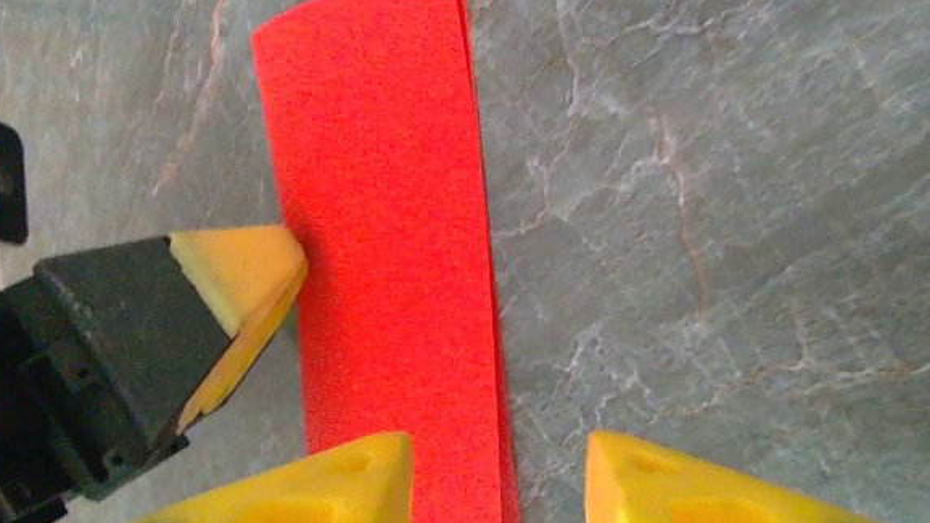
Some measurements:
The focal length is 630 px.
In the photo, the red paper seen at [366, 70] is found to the left of the gripper.
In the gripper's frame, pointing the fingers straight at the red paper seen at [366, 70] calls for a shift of 4.0 centimetres to the left and 3.2 centimetres up.
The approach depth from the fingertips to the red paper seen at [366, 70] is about 12.0 centimetres.
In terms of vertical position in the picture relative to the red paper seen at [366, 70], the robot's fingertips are further down.
